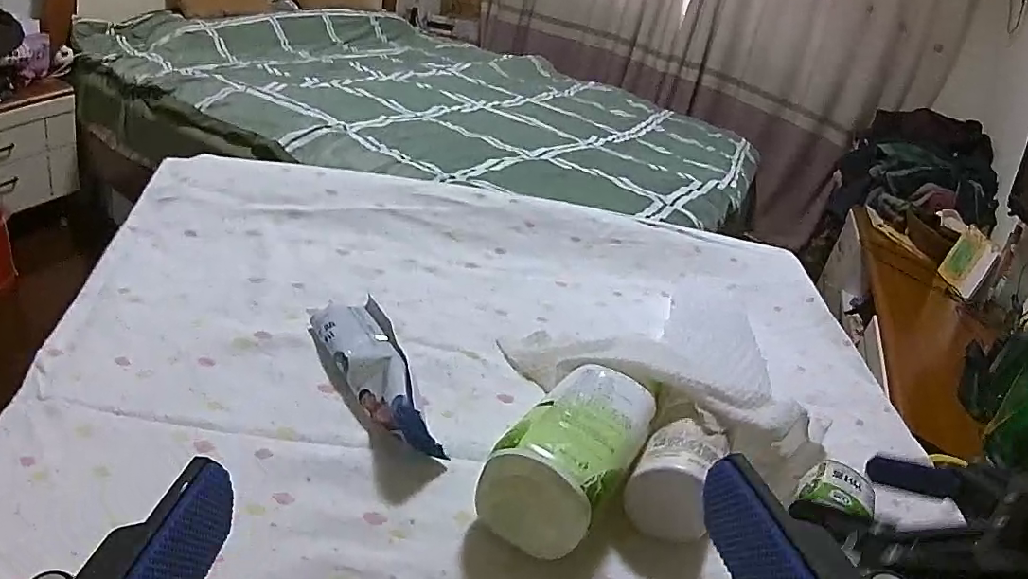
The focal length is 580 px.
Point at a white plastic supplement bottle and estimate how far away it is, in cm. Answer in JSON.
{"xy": [547, 474], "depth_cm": 21.5}
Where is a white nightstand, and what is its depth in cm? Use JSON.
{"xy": [16, 153], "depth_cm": 136.6}
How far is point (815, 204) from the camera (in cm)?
259.4
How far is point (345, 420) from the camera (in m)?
0.287
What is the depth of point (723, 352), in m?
0.397
